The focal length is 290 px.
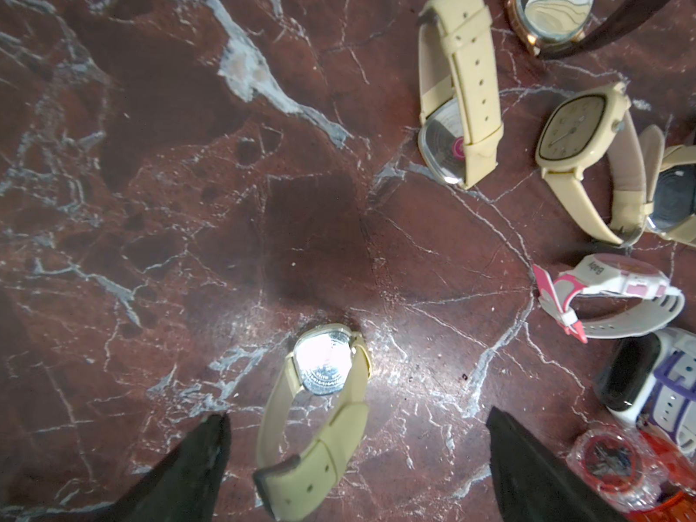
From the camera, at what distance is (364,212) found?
14.8cm

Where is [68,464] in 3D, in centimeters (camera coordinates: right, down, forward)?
(-14.7, 10.1, 16.0)

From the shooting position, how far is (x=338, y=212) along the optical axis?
0.148m

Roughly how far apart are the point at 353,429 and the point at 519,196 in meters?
0.135

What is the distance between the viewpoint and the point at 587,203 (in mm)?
135

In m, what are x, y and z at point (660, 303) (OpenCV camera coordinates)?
(0.173, 0.022, 0.155)

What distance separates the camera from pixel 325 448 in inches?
3.57

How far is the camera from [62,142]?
0.136 metres

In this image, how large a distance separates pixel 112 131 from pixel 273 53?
81 millimetres

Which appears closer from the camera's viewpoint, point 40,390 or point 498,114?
point 498,114

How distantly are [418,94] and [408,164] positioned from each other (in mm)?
32

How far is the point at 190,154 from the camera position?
0.459ft

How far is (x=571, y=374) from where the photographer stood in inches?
6.72

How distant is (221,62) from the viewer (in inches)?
5.31

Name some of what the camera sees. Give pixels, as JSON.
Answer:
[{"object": "watch", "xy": [324, 407]}]

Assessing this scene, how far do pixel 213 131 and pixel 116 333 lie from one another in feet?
0.348

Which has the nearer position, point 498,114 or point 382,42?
point 498,114

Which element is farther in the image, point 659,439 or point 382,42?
point 659,439
